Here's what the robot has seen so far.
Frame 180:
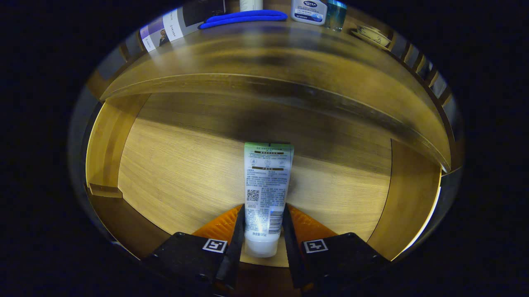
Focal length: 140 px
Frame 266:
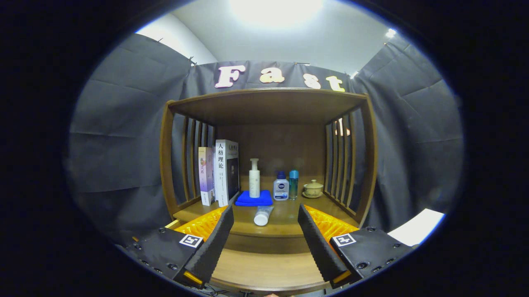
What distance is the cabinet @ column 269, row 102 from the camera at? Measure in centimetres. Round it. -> 36 centimetres
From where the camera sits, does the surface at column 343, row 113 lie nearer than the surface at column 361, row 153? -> yes
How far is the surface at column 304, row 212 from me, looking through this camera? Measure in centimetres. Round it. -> 12 centimetres
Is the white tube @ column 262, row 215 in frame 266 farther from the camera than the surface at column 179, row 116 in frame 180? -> yes
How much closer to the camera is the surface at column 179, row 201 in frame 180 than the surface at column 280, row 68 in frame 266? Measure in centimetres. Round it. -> 99 centimetres
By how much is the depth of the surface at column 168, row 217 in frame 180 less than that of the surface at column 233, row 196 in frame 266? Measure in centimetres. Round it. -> 34 centimetres
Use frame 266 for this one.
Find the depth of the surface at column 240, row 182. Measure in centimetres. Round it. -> 61 centimetres
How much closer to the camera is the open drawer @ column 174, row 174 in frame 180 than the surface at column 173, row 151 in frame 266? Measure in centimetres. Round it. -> 68 centimetres
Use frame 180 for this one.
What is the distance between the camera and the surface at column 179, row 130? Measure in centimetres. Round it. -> 14 centimetres
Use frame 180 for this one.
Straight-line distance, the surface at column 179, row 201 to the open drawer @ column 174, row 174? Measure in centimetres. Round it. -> 4 centimetres
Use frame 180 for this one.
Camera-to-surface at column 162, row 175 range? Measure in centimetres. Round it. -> 15 centimetres
